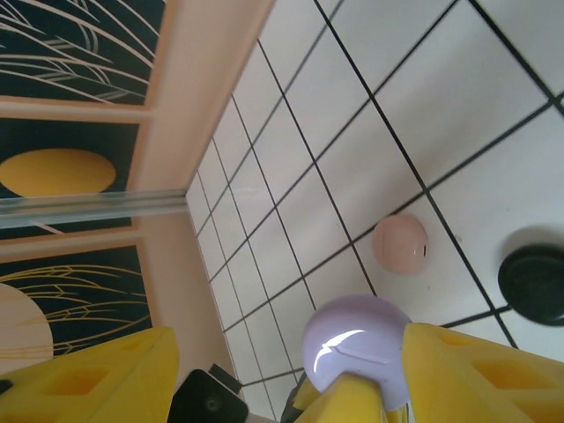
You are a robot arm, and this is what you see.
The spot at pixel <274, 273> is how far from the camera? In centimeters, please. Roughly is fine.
Estimated at 48cm.
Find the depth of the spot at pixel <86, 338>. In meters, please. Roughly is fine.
Estimated at 0.61m.
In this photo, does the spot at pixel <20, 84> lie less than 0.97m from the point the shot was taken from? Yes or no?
yes
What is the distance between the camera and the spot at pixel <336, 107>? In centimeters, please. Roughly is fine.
Somewhere near 35cm.
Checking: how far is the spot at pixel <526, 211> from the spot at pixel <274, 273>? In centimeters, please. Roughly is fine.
The distance is about 32cm.
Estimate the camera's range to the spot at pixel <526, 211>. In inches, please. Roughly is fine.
9in from the camera.
